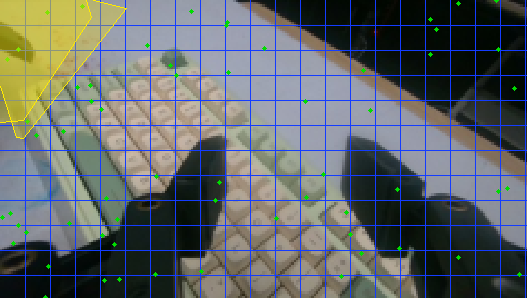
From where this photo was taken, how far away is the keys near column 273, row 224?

16.0 cm

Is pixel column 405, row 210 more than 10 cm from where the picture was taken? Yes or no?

No

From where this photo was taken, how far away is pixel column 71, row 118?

18.4 cm

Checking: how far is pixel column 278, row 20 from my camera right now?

49.0 cm

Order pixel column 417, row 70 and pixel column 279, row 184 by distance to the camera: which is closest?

Pixel column 279, row 184

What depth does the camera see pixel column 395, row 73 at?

152.8 cm

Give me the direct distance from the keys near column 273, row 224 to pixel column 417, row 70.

159.6 cm

